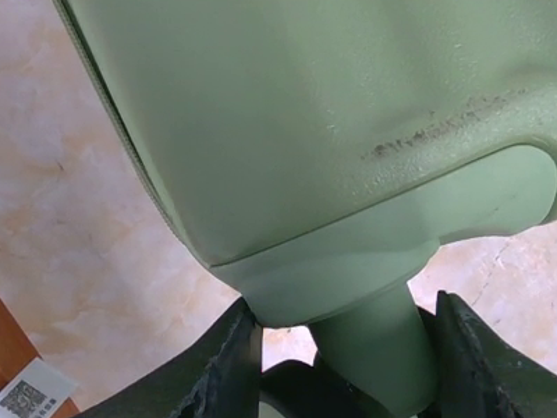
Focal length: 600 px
distance camera to the surface at (171,106) (centimeters)	12.0
lens-to-surface at (350,14) distance (centimeters)	11.4
camera-to-surface at (451,9) distance (centimeters)	11.4
direct distance the surface at (55,204)–the surface at (171,106) (centimeters)	25.6
closer: the surface at (55,204) or the surface at (262,397)	surface at (262,397)
